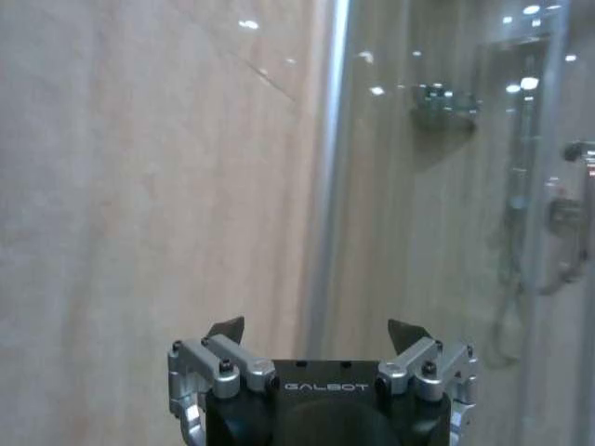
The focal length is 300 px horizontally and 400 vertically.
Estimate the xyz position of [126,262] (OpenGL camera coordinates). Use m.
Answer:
(-0.208, -0.033, -0.361)

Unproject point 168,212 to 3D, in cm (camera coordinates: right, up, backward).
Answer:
(-17.4, 1.3, -39.9)

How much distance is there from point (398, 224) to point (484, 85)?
1.808ft

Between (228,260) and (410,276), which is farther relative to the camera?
(410,276)

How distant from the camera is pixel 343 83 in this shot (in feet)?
2.18

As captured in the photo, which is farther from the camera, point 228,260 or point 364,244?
point 364,244

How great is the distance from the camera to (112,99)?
339 millimetres

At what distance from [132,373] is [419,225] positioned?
117.4 cm

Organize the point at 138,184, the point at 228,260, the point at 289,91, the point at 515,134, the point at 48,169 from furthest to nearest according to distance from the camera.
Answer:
the point at 515,134 → the point at 289,91 → the point at 228,260 → the point at 138,184 → the point at 48,169

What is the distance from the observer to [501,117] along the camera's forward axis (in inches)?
45.82

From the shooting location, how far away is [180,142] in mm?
408

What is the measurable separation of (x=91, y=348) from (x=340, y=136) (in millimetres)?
518

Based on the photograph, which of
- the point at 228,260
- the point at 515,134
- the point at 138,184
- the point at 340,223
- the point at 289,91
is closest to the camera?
the point at 138,184

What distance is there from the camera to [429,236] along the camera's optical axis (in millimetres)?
1272

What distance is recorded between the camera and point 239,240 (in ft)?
1.64

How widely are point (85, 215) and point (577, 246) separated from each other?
1364 mm

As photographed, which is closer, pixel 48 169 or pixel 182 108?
pixel 48 169

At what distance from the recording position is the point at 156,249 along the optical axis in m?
0.39

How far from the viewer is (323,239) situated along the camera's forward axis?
0.64 meters

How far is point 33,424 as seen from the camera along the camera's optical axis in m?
0.30

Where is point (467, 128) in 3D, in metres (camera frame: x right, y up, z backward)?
(0.670, 0.293, -1.221)

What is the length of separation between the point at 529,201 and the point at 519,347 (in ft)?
1.30

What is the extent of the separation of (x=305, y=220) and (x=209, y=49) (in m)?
0.31
